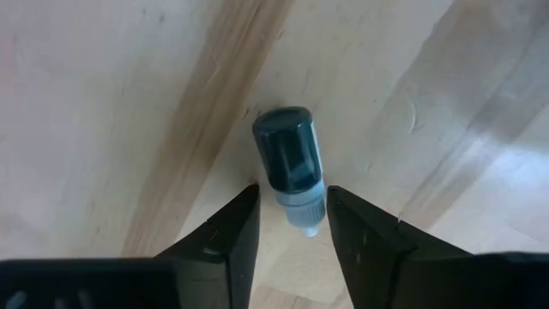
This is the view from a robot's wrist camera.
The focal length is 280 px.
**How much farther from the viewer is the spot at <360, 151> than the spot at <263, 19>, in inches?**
0.9 inches.

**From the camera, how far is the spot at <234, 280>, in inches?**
2.4 inches.

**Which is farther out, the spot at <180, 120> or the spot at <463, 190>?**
The spot at <463, 190>.

